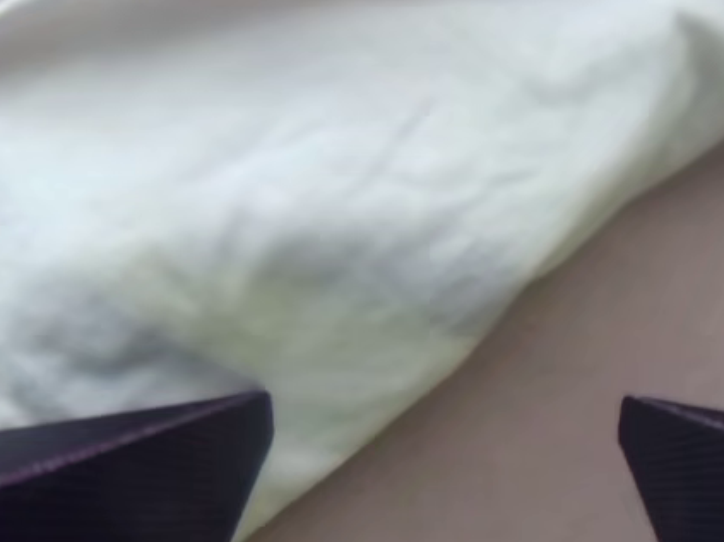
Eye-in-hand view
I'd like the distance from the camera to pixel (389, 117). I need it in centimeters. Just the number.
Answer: 11.2
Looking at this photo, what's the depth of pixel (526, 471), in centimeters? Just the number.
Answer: 15.7
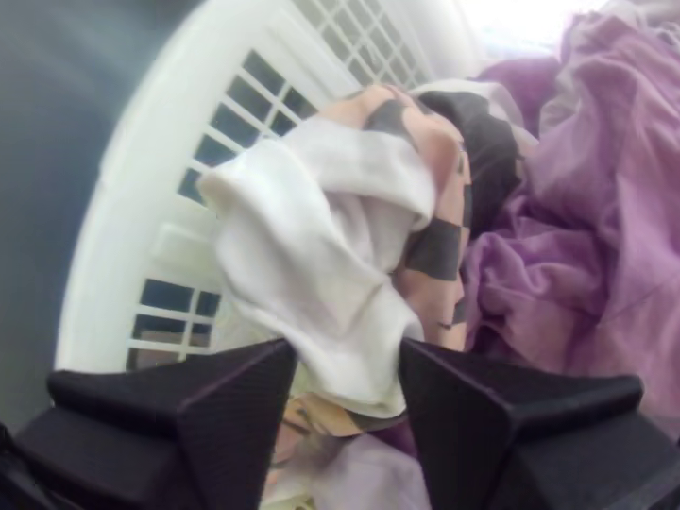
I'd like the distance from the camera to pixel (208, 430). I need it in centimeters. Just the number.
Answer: 4.7
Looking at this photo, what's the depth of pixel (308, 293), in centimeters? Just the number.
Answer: 10.0
